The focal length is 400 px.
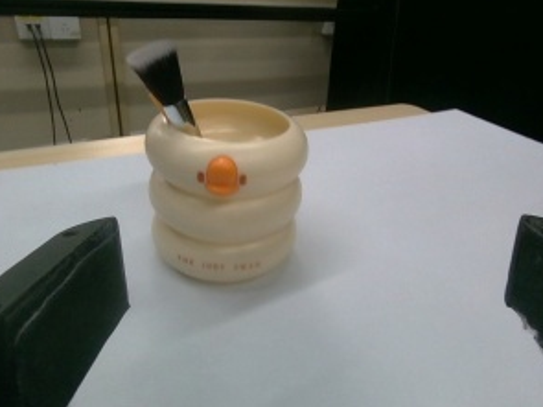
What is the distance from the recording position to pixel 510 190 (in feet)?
1.391

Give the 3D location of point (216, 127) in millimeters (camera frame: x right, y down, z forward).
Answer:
(-40, -55, 292)

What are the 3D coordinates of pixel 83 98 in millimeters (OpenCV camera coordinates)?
(-641, -358, 1360)

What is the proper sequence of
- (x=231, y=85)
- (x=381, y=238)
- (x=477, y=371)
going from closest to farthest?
(x=477, y=371)
(x=381, y=238)
(x=231, y=85)

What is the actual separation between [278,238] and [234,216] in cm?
4.4

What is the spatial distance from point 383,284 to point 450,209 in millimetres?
145

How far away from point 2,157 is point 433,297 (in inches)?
17.73

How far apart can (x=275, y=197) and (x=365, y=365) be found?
4.28 inches

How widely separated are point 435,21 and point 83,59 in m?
1.160

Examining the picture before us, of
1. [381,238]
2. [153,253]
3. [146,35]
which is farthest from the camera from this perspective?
[146,35]

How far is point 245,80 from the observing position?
1.706 meters

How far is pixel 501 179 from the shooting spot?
0.446m

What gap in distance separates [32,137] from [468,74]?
4.649 feet

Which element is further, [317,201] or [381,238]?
[317,201]

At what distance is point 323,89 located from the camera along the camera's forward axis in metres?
1.982

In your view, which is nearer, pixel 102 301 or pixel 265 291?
pixel 102 301

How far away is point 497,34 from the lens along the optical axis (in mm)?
1114

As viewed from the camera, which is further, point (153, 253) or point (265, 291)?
point (153, 253)

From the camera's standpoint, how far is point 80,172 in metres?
0.373

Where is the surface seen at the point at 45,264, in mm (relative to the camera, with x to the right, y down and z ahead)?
(-39, 11, 69)

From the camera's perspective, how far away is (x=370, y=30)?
140.6 centimetres

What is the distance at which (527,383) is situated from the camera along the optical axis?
219mm

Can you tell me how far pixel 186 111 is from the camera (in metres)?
0.229
